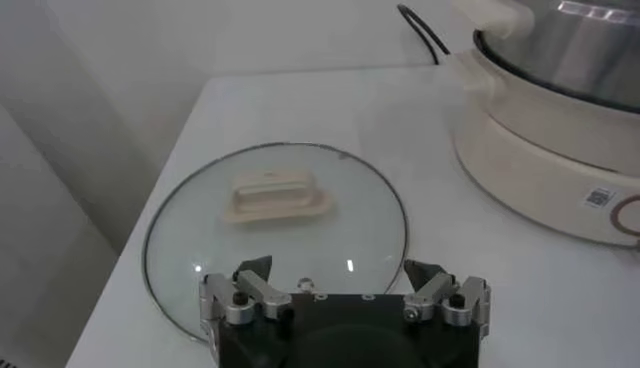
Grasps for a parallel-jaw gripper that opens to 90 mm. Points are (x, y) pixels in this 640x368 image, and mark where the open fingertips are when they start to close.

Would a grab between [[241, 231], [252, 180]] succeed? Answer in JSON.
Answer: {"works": true}

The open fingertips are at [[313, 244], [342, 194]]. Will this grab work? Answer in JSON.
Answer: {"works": false, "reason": "slips"}

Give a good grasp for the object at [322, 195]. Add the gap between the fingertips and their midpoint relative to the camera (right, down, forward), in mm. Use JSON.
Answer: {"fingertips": [[292, 225], [318, 176]], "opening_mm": 75, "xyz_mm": [-16, 14, 348]}

